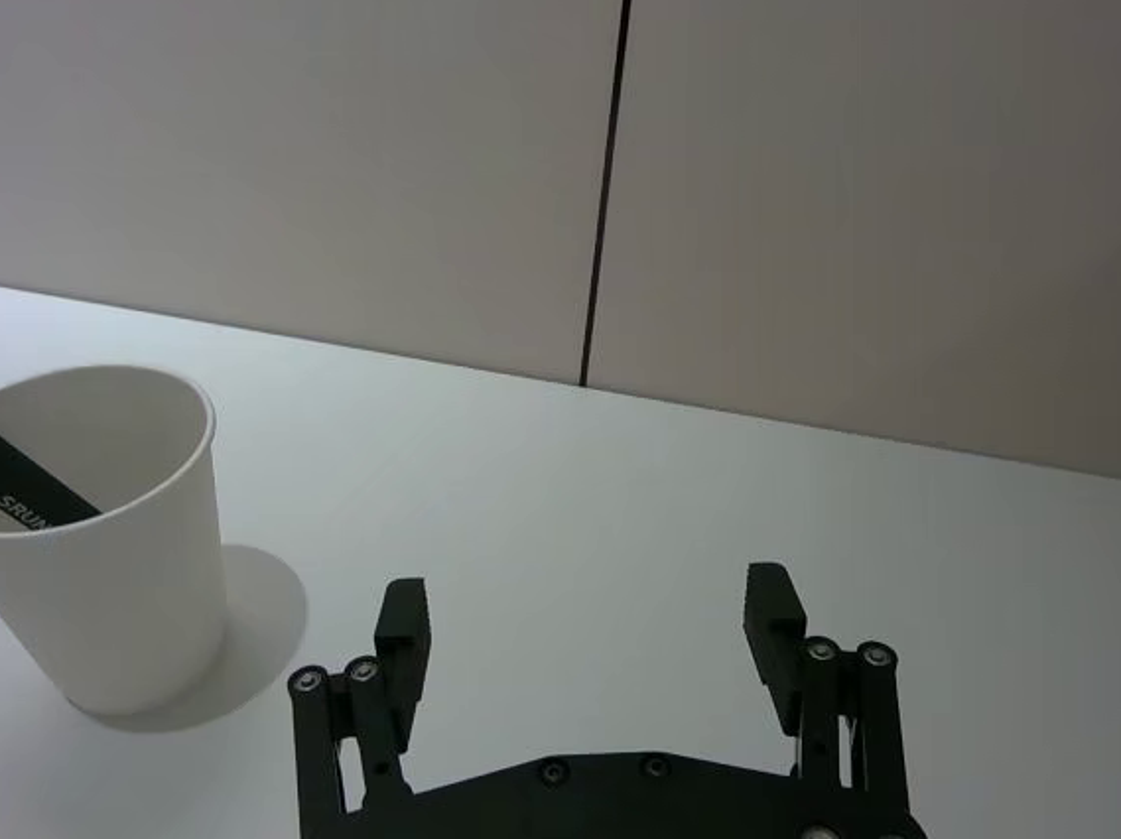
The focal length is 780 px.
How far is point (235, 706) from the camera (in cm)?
30.7
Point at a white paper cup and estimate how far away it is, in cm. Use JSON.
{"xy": [111, 597], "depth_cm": 25.1}
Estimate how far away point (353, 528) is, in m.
0.388
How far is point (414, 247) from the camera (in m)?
0.462
